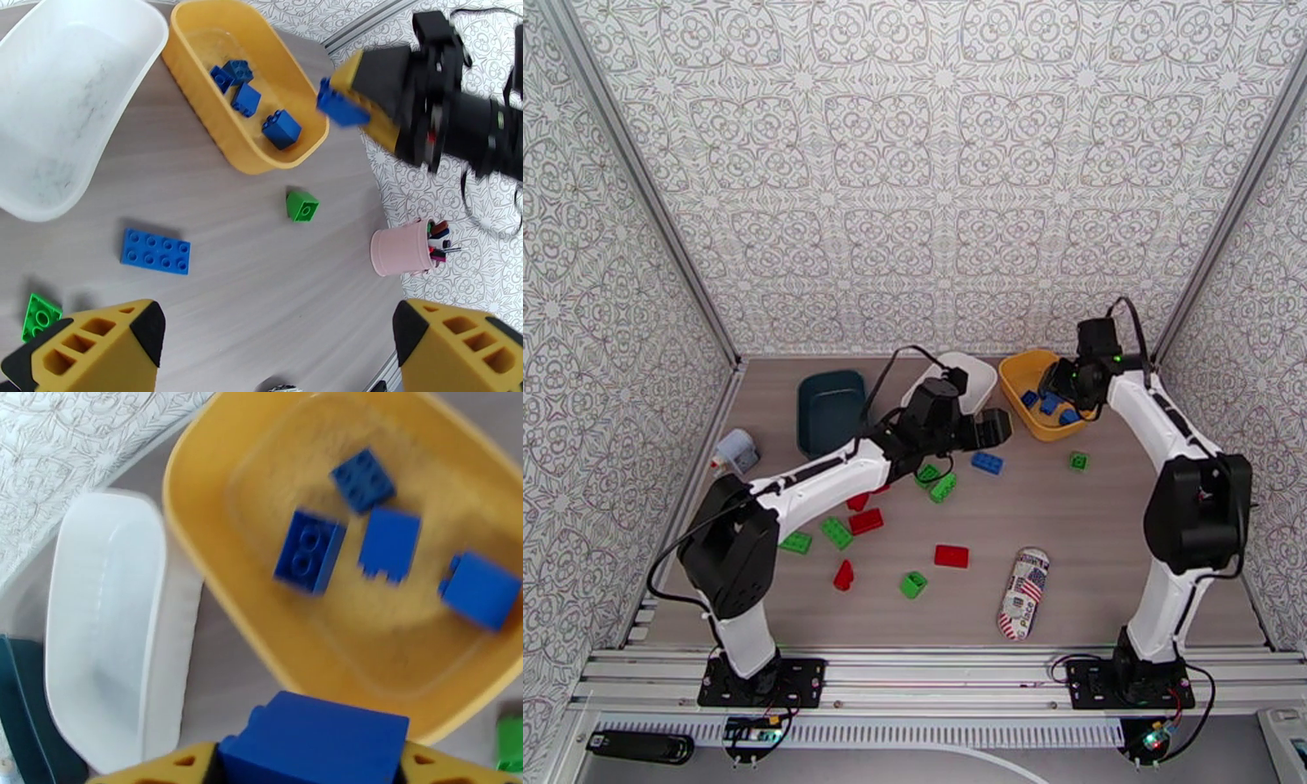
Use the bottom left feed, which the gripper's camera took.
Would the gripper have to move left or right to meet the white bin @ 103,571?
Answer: left
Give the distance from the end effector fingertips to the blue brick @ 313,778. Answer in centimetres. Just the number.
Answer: 2.2
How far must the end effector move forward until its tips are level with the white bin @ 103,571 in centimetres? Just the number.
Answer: 24.7
